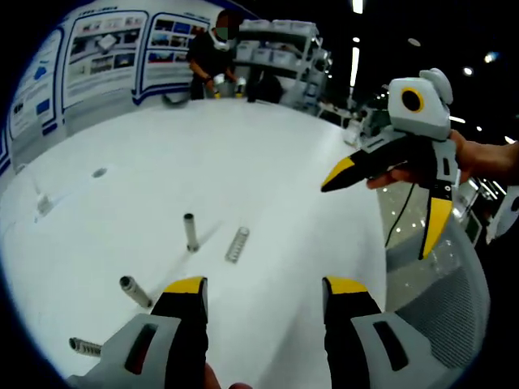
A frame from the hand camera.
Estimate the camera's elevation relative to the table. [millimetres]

189

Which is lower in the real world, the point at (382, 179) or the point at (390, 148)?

point at (382, 179)

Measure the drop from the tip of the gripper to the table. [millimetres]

75

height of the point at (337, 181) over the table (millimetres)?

115

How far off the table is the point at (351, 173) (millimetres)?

129

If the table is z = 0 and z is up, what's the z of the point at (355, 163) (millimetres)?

140

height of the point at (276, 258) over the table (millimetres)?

0

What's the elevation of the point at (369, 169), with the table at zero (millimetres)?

140

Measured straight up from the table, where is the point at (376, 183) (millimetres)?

124

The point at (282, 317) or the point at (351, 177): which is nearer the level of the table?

point at (282, 317)

